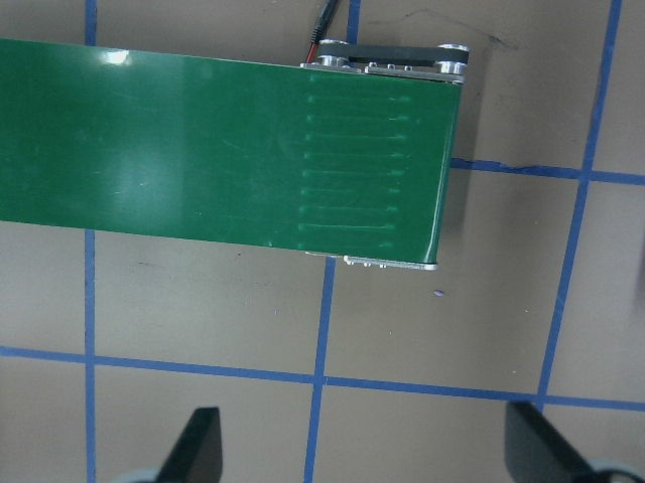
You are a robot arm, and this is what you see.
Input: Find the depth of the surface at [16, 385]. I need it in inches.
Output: Around 19.5 inches.
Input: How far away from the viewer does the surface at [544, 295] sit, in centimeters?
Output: It's roughly 47.0 centimeters from the lens.
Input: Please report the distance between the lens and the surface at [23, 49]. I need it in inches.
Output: Maybe 14.4 inches.
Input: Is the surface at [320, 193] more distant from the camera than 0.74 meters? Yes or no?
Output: no
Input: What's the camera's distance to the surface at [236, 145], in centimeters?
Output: It's about 37.7 centimeters away.
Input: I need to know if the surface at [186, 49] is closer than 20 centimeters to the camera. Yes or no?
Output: no
